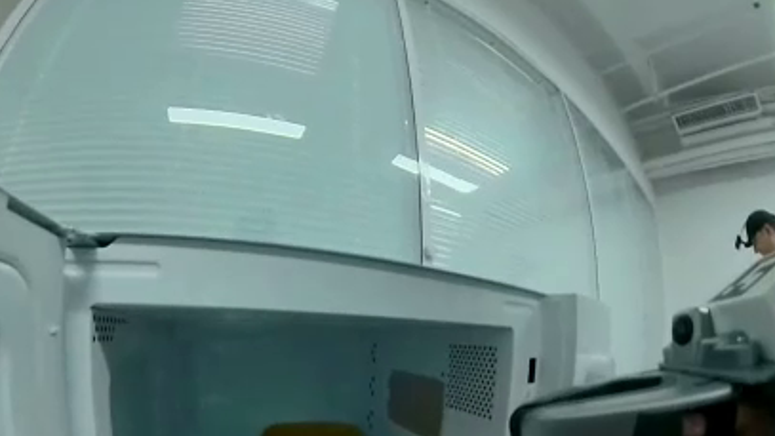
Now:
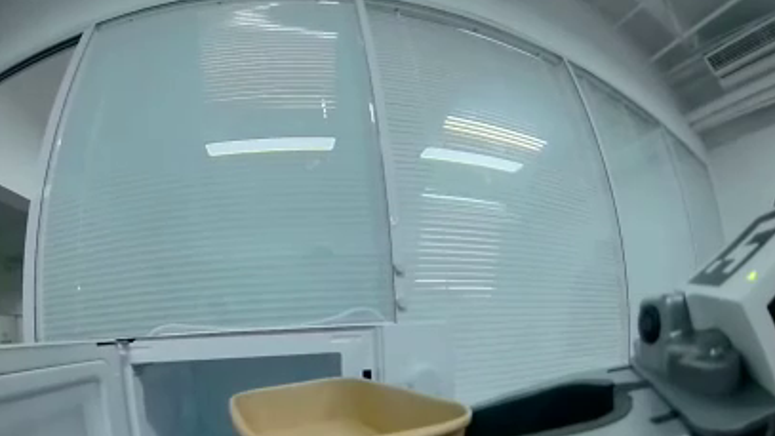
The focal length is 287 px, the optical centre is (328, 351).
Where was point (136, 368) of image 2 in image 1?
[99, 321]
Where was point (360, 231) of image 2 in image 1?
[384, 205]
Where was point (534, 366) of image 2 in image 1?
hidden
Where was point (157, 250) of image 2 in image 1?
[116, 178]
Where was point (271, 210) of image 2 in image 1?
[283, 156]
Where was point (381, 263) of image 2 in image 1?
[404, 246]
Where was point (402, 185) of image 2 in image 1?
[426, 167]
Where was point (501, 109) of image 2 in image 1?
[507, 121]
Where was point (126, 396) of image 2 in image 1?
[69, 398]
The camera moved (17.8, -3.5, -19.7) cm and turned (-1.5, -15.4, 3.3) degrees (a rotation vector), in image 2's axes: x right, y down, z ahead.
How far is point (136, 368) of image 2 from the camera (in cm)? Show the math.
Same point in image 1: (99, 321)
Lens distortion: too large to triangulate
Depth ≈ 34.7 cm
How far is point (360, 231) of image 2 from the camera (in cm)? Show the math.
Same point in image 1: (384, 205)
Lens distortion: too large to triangulate
Depth ≈ 74.9 cm
